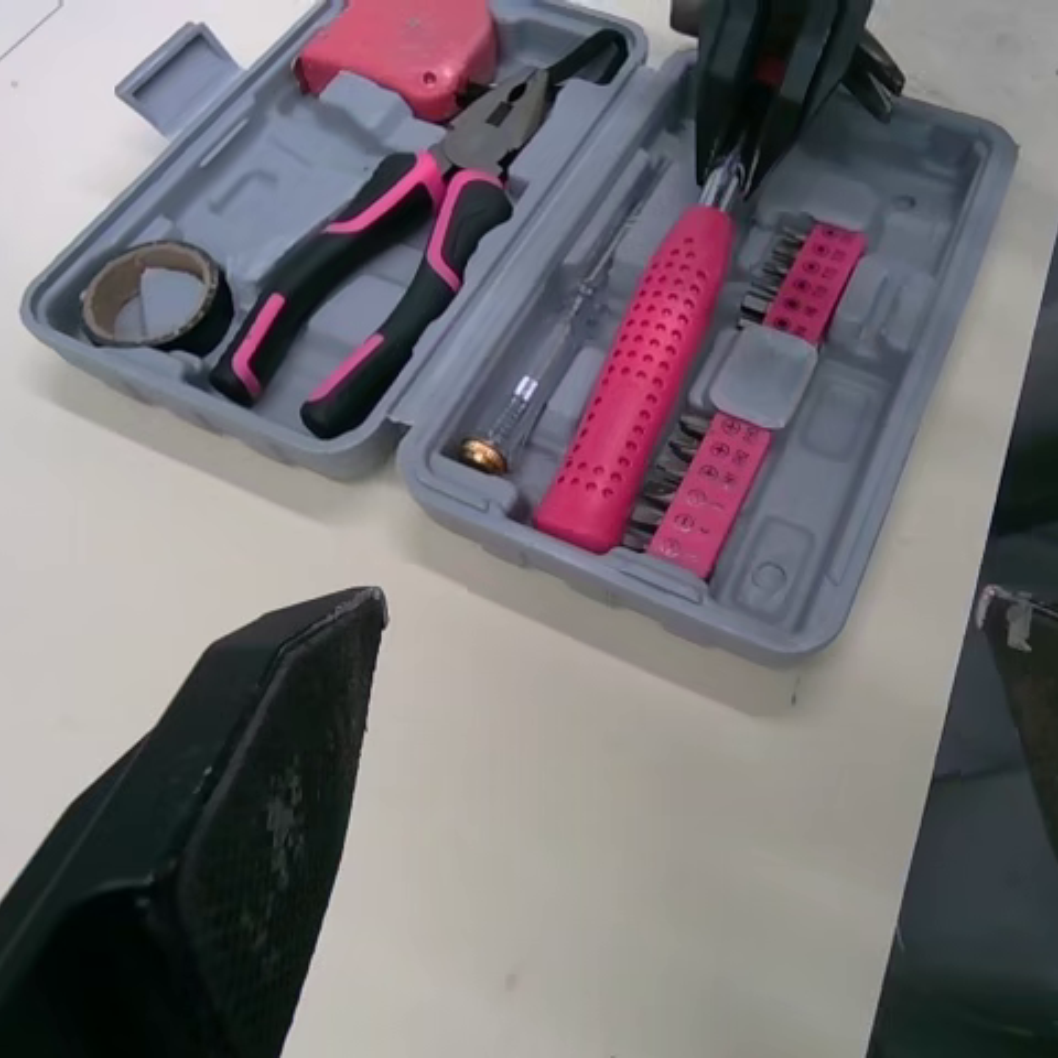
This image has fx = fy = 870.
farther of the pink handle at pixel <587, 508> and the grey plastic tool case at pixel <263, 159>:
the grey plastic tool case
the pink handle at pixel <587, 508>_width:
2.1 cm
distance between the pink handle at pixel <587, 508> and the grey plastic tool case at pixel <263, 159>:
17.4 cm
